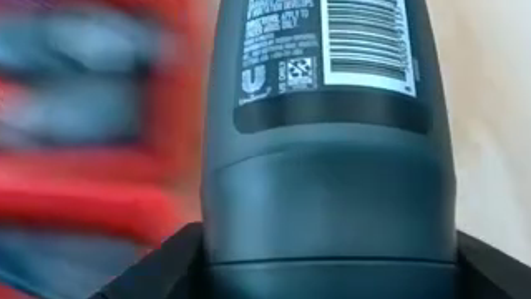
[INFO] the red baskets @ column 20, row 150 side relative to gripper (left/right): Left
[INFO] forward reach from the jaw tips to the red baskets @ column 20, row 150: 15.6 cm
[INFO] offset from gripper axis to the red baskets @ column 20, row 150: Left 13.7 cm; down 3.4 cm
